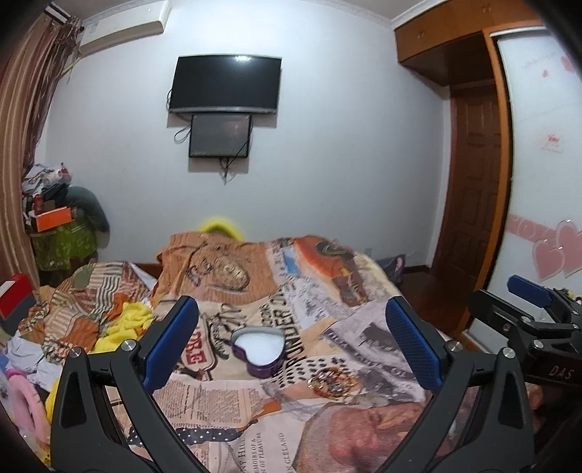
Q1. How far does the camera sit from pixel (422, 249)? [m]
A1. approximately 2.06m

Q2. How long would a straight line from the newspaper-print blanket at (363, 327) to the wooden door at (469, 203) be? [m]
A2. approximately 1.89m

Q3. Distance of the TV at (225, 83) relative to the yellow cloth at (123, 322)? [m]
A3. approximately 1.42m

